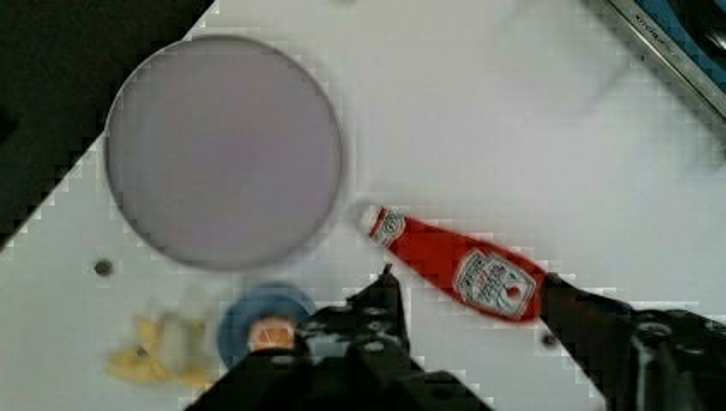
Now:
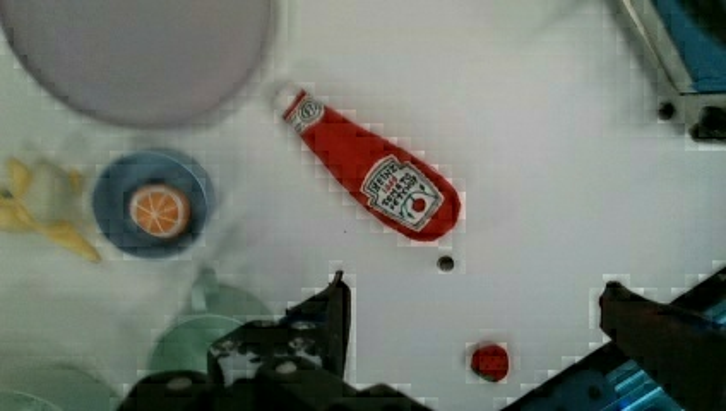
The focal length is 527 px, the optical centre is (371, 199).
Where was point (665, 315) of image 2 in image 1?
on the gripper
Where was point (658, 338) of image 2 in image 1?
on the gripper
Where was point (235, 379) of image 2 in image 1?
on the gripper
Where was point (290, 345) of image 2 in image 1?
on the gripper
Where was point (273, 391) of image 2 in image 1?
on the gripper
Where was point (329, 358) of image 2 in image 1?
on the gripper
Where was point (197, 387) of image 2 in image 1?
on the gripper
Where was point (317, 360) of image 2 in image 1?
on the gripper
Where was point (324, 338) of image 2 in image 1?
on the gripper
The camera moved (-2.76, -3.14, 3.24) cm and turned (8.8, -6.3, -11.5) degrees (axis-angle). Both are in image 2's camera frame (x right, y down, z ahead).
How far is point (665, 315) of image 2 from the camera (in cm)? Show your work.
Match in image 1: it moves with the camera, so can't triangulate
Estimated depth ≈ 13.8 cm
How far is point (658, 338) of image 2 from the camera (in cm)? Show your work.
Match in image 1: it moves with the camera, so can't triangulate
Estimated depth ≈ 13.8 cm
